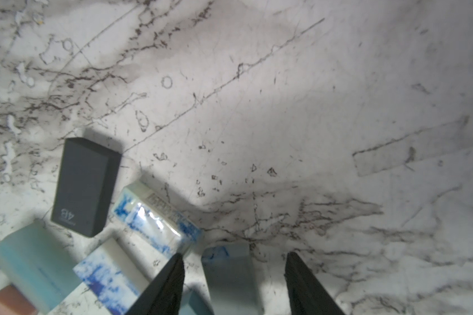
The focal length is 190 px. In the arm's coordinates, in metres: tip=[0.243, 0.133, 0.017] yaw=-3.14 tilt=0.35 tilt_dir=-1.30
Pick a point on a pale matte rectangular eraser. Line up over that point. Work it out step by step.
Pale matte rectangular eraser: pixel (230, 283)
Where the gripper would land: (237, 266)
Error right in the picture ≈ -0.004 m
Error up in the picture ≈ -0.010 m
Picture right, in the arm's axes = (cos(yaw), sin(yaw)) = (cos(-3.14), sin(-3.14)) = (-1.000, -0.002)
Picture up, in the arm's axes = (-sin(yaw), cos(yaw)) = (0.002, -1.000)
Move = error right × picture right + error up × picture up = -0.004 × (-1.000, -0.002) + (-0.010) × (0.002, -1.000) = (0.004, 0.010) m
New position = tip + move = (0.243, 0.133) + (0.004, 0.010) = (0.247, 0.143) m
Distance to move = √(0.004² + 0.010²) = 0.011 m
Lined up before the move (within 0.02 m)? 0.011 < 0.02, so yes
